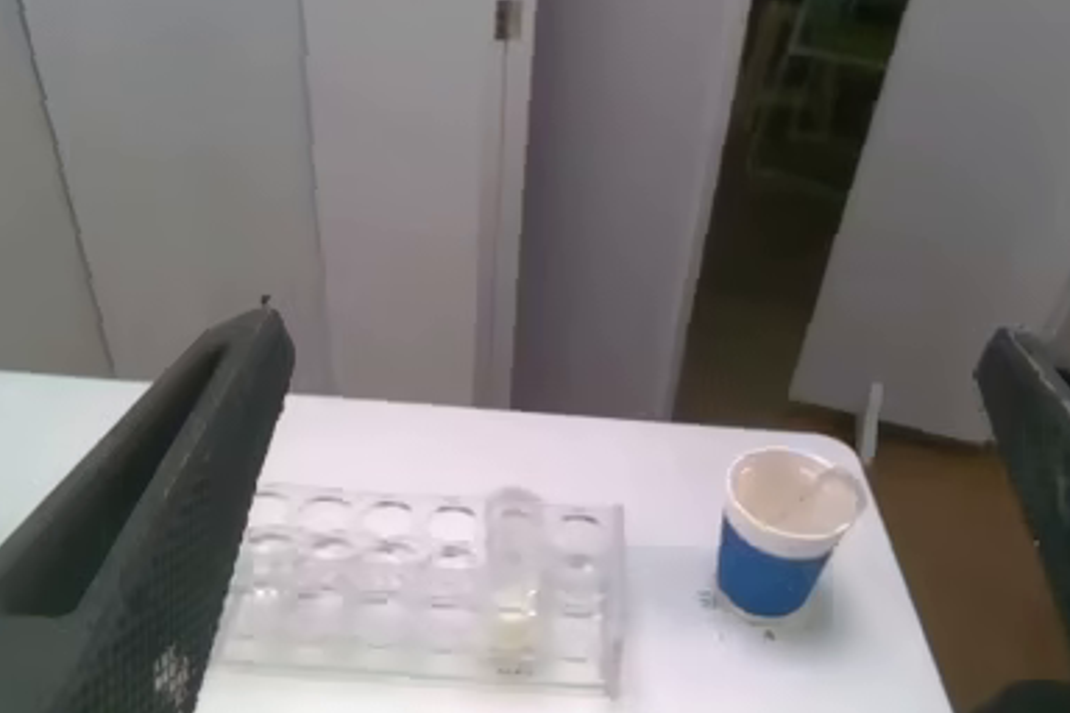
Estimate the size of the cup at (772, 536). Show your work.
Actual span: about 10.5 cm
Endpoints: (736, 609), (812, 457)
Span in the image = sqrt((812 - 736)^2 + (609 - 457)^2) = 170 px
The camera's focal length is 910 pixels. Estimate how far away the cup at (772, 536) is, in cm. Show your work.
Depth = focal length * actual span / span in the image = 910 * 10.5 / 170 = 56.2 cm
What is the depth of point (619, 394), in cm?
146.3
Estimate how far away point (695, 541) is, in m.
0.616
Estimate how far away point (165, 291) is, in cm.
150.7
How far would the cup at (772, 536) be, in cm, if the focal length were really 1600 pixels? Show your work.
Depth = focal length * actual span / span in the image = 1600 * 10.5 / 170 = 98.8 cm
